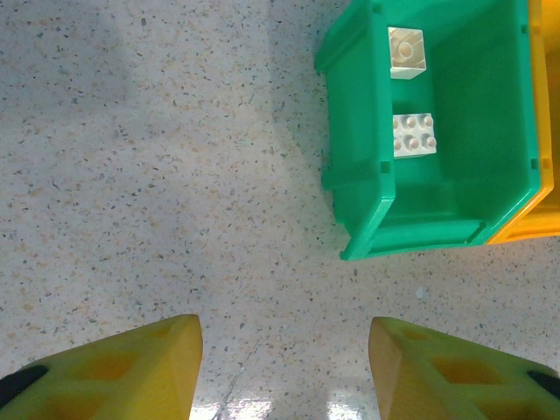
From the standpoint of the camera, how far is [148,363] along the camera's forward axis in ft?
0.212

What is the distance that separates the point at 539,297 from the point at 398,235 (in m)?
0.202

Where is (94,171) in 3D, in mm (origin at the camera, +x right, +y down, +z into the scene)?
(-117, -24, 214)

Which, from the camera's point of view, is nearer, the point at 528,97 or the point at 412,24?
the point at 528,97

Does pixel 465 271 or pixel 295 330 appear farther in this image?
pixel 465 271

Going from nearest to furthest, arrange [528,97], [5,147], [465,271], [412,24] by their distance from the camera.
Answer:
[5,147]
[528,97]
[412,24]
[465,271]

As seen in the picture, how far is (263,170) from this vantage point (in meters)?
0.247

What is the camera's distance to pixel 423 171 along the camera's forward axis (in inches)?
11.22

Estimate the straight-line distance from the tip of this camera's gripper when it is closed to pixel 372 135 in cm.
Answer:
13.4

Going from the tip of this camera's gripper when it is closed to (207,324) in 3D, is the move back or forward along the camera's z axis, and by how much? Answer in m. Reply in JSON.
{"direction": "forward", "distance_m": 0.138}

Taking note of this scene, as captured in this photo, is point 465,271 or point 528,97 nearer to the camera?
point 528,97

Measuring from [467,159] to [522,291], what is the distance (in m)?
0.149

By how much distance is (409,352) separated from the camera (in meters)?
0.068

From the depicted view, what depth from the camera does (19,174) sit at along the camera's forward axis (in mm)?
202

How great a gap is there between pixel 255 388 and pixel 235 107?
0.199m

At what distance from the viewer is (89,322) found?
0.688 feet

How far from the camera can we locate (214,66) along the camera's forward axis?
0.784ft

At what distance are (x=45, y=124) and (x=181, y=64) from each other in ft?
0.306

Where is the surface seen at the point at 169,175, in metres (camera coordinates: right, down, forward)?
(-0.074, -0.023, 0.227)

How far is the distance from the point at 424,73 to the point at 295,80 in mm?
116

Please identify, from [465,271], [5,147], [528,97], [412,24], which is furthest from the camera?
[465,271]

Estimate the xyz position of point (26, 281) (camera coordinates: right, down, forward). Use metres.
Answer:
(-0.151, 0.043, 0.201)

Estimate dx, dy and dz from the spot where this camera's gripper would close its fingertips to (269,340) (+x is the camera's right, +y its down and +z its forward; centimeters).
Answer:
(-0.8, 6.0, 15.0)

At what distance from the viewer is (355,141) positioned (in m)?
0.217

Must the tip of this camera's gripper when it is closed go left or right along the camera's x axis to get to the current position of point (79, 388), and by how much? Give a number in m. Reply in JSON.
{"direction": "left", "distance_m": 0.035}

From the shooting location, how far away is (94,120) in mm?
215

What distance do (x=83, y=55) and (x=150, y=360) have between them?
0.220 metres
